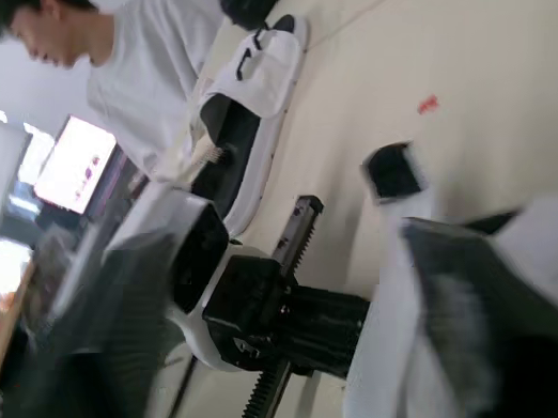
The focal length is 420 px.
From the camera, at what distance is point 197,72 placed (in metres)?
0.940

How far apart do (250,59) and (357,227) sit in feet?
0.740

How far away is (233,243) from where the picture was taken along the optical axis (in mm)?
221

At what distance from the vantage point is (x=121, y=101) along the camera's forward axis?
3.236ft

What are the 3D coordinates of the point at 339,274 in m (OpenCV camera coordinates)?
(0.034, 0.037, 0.240)

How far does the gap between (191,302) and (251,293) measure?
2.9 cm

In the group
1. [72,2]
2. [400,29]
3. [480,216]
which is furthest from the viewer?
[72,2]

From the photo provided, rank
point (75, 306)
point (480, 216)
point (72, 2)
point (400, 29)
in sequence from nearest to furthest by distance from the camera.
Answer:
point (75, 306) < point (480, 216) < point (400, 29) < point (72, 2)

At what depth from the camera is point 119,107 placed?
39.14 inches

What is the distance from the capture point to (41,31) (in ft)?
2.980

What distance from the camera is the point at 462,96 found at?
22.0 centimetres

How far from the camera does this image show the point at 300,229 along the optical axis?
209 millimetres

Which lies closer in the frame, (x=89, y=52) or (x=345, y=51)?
(x=345, y=51)

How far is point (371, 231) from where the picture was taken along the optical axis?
0.233 meters

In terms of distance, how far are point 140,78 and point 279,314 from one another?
899 mm

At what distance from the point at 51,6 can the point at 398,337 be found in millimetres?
1061

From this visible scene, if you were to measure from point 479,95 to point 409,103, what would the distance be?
0.155 ft

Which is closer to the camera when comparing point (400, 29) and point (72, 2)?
point (400, 29)

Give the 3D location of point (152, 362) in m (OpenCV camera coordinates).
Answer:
(-0.023, 0.028, 0.077)

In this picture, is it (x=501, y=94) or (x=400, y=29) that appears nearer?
(x=501, y=94)

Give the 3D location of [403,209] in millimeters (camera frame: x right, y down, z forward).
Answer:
(49, 0, 168)

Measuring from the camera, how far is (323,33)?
1.334 feet
